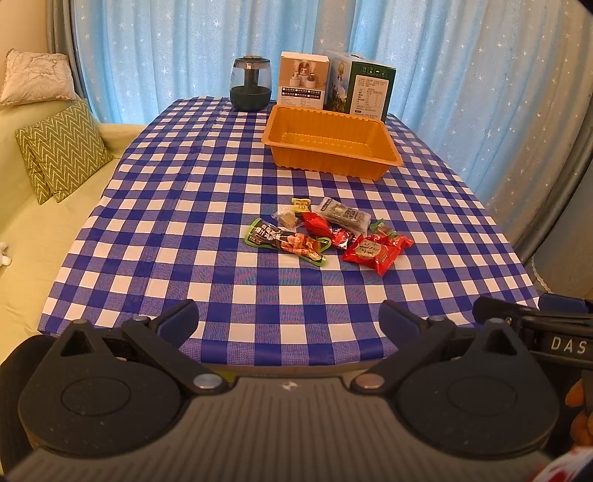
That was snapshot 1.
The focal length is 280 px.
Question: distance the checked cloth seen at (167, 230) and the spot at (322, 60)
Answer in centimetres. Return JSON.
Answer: {"answer_cm": 60.5}

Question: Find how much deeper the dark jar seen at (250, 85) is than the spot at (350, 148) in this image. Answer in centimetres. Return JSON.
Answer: {"answer_cm": 10.4}

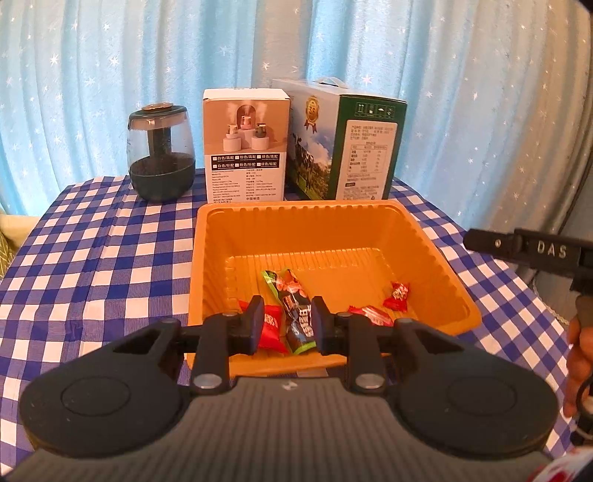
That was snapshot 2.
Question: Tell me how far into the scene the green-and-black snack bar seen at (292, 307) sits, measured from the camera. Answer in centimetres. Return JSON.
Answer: {"answer_cm": 27.3}

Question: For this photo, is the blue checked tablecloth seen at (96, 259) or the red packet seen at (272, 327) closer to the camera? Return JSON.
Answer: {"answer": "red packet"}

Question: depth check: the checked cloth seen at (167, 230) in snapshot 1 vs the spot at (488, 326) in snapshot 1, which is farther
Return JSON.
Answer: {"answer": "checked cloth seen at (167, 230) in snapshot 1"}

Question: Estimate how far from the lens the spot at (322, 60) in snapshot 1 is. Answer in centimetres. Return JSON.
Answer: {"answer_cm": 65.2}

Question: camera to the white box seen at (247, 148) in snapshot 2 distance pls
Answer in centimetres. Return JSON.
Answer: {"answer_cm": 42.0}

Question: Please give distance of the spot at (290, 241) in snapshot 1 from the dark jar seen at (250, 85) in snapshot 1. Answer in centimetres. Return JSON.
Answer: {"answer_cm": 59.5}

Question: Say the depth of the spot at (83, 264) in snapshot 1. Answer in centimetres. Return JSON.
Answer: {"answer_cm": 32.9}

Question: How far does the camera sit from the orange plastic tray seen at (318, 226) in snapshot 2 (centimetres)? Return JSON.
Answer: {"answer_cm": 36.0}

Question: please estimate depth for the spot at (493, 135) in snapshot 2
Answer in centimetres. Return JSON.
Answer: {"answer_cm": 69.1}

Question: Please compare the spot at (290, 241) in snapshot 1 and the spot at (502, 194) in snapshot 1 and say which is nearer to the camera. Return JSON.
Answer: {"answer": "spot at (290, 241) in snapshot 1"}

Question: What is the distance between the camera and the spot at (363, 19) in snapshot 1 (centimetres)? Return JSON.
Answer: {"answer_cm": 76.7}

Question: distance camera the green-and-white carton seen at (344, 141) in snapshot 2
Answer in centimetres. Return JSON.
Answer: {"answer_cm": 36.9}

